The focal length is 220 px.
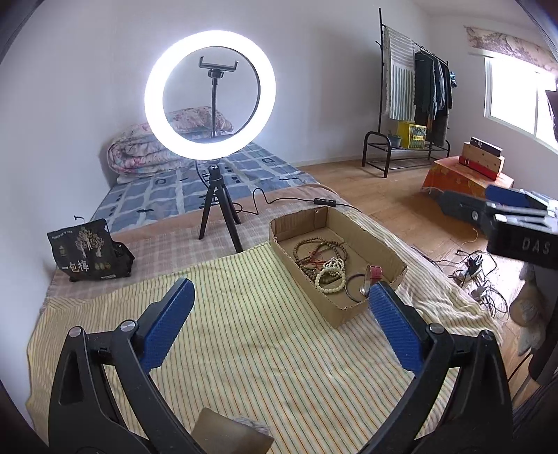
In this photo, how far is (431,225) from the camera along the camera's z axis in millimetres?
1115

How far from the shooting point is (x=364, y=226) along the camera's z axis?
54.3 centimetres

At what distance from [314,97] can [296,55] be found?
1.407 ft

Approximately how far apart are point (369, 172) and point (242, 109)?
50.08 inches

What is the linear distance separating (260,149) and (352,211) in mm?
962

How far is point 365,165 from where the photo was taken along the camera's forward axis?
2.055 m

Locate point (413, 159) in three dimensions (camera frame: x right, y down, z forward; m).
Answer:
(1.746, -0.788, 2.342)

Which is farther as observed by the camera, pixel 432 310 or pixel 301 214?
pixel 301 214

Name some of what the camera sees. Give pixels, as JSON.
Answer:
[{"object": "thin dark bangle", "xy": [355, 287]}]

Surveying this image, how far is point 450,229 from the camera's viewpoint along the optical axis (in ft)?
3.480

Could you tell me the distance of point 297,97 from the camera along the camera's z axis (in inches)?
65.00

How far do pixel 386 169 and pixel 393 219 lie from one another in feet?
2.489

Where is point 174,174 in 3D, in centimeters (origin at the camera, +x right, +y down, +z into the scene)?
(-55.5, -24.3, 102.5)

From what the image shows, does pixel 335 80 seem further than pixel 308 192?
Yes

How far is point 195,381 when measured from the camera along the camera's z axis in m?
0.226

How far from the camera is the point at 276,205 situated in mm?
663

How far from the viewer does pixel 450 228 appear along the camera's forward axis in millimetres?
1073

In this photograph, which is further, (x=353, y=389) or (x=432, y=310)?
(x=432, y=310)
